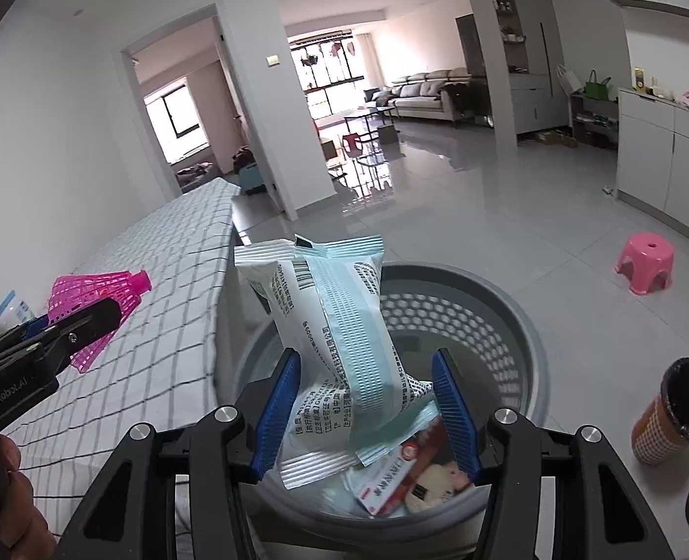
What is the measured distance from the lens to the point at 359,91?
18.993 ft

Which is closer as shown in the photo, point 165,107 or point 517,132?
point 517,132

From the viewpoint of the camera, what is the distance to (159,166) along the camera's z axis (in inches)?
73.38

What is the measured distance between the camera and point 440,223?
69.57 inches

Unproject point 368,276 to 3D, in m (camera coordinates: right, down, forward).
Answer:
(0.011, -0.002, 0.131)

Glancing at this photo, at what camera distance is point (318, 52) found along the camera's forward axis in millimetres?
5107

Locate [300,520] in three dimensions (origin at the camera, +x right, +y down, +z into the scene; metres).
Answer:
(-0.029, 0.143, 0.136)

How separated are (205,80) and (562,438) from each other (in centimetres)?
640.6

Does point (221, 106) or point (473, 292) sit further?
point (221, 106)

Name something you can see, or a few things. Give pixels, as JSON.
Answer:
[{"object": "pink stool", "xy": [645, 262]}, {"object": "brown cup", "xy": [678, 412]}]

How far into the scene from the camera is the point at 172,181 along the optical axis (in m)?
2.060

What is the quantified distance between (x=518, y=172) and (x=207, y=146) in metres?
5.443

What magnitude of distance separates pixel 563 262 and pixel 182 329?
60.50 inches

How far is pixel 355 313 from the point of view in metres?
0.114

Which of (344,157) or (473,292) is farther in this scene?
(344,157)

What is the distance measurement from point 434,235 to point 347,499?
1551 mm

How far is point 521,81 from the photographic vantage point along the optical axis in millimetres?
2279

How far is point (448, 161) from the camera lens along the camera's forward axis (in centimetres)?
265.9
